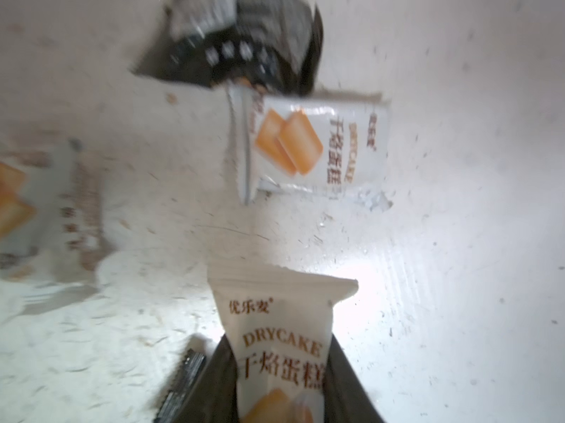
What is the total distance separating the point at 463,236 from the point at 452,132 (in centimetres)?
5.9

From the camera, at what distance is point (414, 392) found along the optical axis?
0.158 meters

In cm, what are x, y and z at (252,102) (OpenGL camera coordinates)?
(-1.4, 4.8, -11.0)

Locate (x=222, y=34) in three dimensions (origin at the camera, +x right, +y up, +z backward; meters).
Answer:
(-0.023, 0.064, -0.091)

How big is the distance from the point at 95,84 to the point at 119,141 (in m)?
0.026

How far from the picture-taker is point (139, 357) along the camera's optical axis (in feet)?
0.434

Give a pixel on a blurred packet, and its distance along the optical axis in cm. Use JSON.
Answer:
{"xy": [25, 205], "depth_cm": 9.6}

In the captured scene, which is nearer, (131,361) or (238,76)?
(238,76)

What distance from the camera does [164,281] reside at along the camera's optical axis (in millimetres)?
129

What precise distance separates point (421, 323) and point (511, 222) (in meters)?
0.081

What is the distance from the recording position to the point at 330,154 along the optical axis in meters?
0.118

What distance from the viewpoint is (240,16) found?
0.089 m

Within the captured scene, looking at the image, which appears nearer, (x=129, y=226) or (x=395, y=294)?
(x=129, y=226)

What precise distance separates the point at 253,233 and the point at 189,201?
0.038m

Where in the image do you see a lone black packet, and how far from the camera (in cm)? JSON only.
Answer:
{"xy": [241, 47], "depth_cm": 9.8}

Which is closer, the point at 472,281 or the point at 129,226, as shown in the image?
the point at 129,226

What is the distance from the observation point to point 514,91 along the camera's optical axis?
5.42 inches

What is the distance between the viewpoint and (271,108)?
0.110m

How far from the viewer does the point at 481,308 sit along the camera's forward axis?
155 mm

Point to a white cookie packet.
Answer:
(278, 323)
